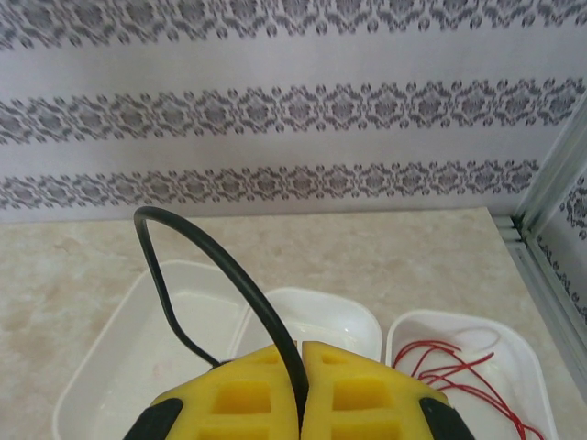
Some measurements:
Q: what is distance between point (415, 241) and point (335, 289)
Options: 6 inches | 3 inches
A: 6 inches
Q: quick q: point (181, 415) farther from cam than point (105, 71)?
Options: No | Yes
A: No
Q: Could you estimate how far point (157, 244) is from the camera?
Options: 24 inches | 36 inches
A: 24 inches
Q: Say whether point (180, 363) sits closer to the lens than point (415, 241) does.
Options: No | Yes
A: Yes
Q: Less than 40 inches from the camera: is that where point (335, 289) is?
Options: Yes | No
A: Yes
Q: what is distance of point (399, 284) to the camera
Options: 37 inches | 21 inches
A: 21 inches
